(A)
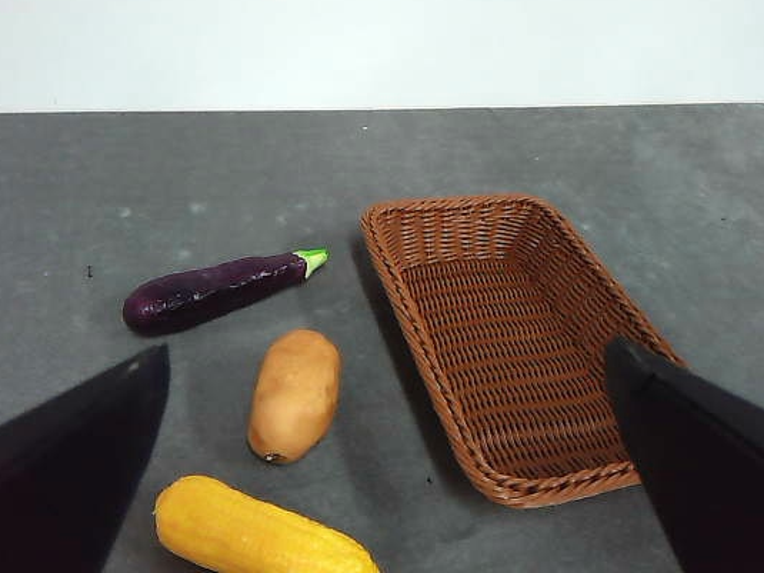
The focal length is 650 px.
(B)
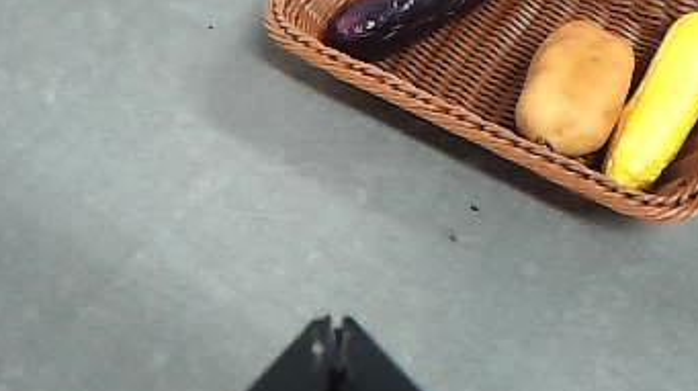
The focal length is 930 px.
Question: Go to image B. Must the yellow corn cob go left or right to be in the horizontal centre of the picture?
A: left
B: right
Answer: A

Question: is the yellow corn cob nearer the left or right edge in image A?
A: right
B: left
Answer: B

